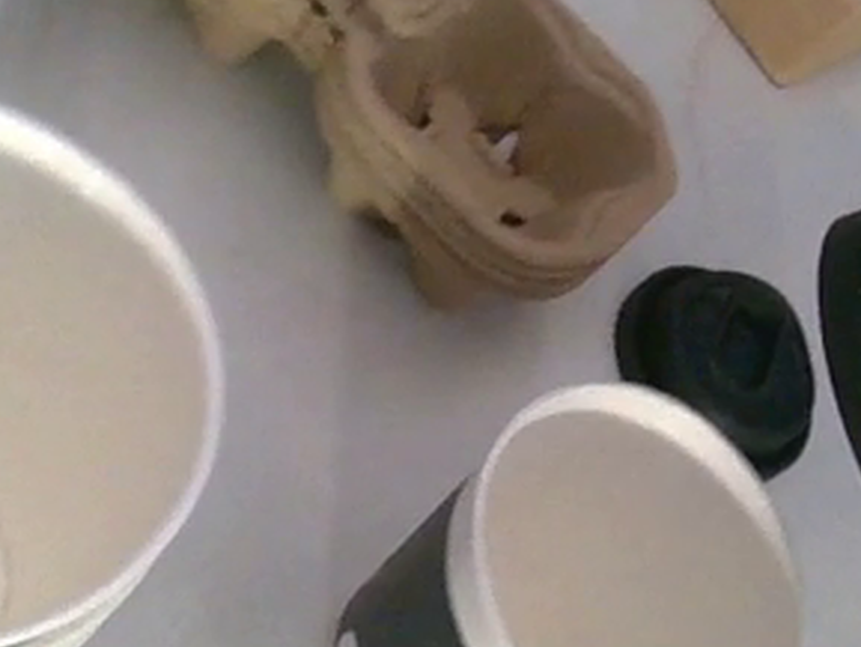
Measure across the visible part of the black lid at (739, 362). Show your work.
True size ~ 8.1 cm
Endpoints: (637, 289), (812, 414)
Size in the image = sqrt((812 - 637)**2 + (414 - 289)**2) = 215 px
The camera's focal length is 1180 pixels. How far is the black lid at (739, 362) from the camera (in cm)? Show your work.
Depth = focal length * true size / size in the image = 1180 * 8.1 / 215 = 44.5 cm
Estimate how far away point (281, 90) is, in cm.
40.2
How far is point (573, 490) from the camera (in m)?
0.29
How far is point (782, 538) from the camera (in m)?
0.27
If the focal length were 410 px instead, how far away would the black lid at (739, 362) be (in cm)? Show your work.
Depth = focal length * true size / size in the image = 410 * 8.1 / 215 = 15.4 cm
